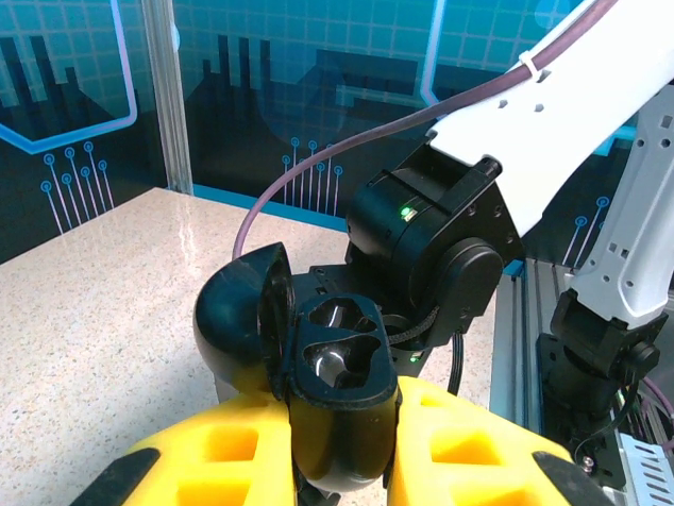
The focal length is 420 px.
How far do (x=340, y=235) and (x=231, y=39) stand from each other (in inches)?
15.89

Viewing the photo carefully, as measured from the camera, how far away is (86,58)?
26.15 inches

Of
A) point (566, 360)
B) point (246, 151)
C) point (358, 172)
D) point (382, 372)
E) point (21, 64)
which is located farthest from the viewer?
point (246, 151)

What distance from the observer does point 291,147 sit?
0.80 meters

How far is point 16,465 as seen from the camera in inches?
14.31

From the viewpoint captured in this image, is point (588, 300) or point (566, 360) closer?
point (588, 300)

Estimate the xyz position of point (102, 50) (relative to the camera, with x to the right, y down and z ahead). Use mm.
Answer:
(-393, -340, 688)

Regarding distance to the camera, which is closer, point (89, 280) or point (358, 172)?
point (89, 280)

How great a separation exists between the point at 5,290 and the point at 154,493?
663 millimetres

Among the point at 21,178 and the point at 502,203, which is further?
the point at 21,178

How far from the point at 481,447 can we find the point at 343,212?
76.6 centimetres

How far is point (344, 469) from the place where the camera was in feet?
0.26

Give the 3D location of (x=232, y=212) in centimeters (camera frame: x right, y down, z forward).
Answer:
(-20.3, -7.9, 80.4)

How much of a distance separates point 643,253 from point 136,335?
534 millimetres

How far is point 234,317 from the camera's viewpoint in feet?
0.26

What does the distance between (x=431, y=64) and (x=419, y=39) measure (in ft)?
0.13

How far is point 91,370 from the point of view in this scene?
0.46 metres

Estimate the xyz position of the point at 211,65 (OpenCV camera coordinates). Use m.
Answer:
(-0.238, -0.355, 0.778)

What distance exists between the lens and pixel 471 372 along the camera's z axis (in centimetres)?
49.2

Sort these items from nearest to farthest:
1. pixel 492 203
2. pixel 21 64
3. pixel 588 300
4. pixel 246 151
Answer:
pixel 492 203 < pixel 588 300 < pixel 21 64 < pixel 246 151

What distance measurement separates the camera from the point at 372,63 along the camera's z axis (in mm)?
675

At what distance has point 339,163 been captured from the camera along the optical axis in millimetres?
779

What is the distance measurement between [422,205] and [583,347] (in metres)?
0.30
